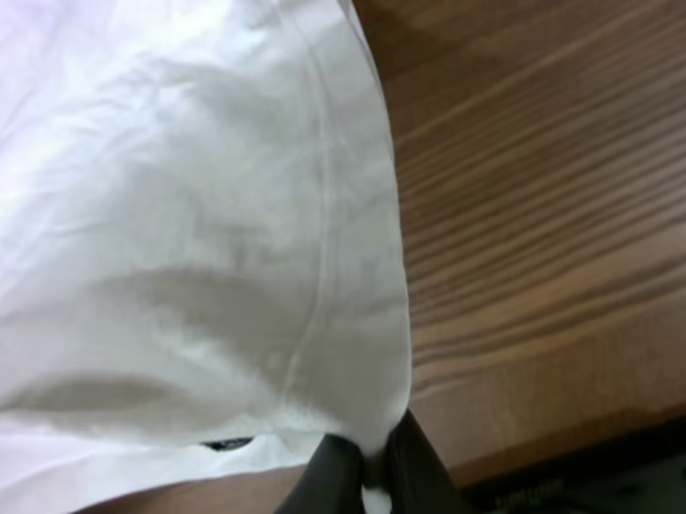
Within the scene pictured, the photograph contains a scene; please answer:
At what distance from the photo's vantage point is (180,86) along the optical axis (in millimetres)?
233

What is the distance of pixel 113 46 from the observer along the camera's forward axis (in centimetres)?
23.4

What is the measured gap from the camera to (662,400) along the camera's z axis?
261mm

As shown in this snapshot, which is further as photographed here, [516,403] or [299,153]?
[516,403]

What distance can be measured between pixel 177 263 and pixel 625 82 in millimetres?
244

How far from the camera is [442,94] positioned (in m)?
0.22

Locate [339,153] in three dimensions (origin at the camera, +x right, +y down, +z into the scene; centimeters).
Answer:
(-0.1, -5.0, 22.7)

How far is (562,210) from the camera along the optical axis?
0.751ft

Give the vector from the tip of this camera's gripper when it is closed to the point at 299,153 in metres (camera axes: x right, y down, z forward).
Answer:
(-0.029, -0.085, 0.135)

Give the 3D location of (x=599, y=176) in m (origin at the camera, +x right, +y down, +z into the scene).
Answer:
(0.127, -0.040, 0.219)

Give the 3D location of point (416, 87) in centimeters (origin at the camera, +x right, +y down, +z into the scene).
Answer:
(3.6, -8.1, 22.0)

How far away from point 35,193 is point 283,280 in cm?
15.0

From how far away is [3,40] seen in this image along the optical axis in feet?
0.81

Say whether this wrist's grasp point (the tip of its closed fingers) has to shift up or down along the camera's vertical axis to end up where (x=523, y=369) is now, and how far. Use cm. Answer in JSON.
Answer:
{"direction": "down", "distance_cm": 3.3}

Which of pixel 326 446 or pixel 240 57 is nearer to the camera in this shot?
pixel 326 446

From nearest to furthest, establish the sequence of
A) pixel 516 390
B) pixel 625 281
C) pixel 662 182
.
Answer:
pixel 662 182 → pixel 625 281 → pixel 516 390

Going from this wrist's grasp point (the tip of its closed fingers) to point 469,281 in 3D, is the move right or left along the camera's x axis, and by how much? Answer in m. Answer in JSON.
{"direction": "right", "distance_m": 0.063}

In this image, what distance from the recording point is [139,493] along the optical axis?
14.56 inches

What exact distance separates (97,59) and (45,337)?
0.17 metres

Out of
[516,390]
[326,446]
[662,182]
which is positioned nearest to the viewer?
[326,446]

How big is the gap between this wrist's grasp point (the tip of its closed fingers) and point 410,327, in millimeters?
179

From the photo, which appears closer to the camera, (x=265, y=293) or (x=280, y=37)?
(x=280, y=37)

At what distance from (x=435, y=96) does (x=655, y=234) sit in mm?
134

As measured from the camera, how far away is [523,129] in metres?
0.22

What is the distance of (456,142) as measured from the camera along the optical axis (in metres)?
0.23

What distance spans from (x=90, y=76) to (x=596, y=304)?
29.1 cm

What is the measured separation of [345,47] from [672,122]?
15.7 cm
